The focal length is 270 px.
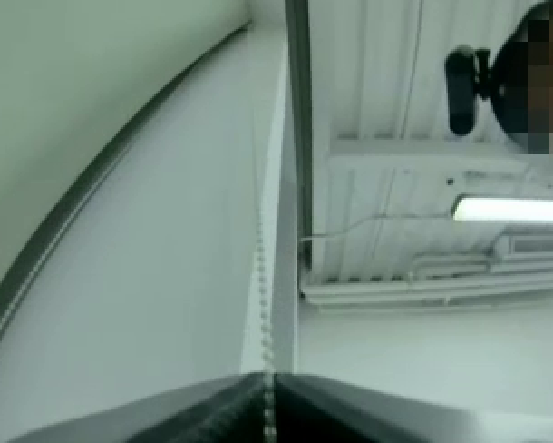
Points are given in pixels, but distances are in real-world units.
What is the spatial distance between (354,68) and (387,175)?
752 millimetres

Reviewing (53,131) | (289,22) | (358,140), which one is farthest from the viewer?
(358,140)

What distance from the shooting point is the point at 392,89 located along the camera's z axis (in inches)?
54.69

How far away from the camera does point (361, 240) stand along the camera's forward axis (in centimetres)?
225.2

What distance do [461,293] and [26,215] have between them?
2.807 meters

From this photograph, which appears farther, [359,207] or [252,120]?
[359,207]

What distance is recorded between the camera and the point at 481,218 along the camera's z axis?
1.597m

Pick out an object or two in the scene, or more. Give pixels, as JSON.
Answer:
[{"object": "beads", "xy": [263, 307]}]

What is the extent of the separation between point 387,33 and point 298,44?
17.87 inches

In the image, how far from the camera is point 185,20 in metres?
0.371

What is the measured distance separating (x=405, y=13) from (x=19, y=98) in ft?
5.148

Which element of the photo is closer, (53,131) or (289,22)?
(53,131)

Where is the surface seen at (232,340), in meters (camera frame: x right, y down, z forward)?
(-0.024, 0.067, 0.144)

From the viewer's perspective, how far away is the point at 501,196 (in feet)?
4.893

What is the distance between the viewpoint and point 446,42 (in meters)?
1.170

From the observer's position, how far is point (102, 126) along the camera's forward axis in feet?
0.674

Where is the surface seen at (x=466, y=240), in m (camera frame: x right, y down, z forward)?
(1.699, 0.146, 2.181)

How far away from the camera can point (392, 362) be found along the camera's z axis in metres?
2.075
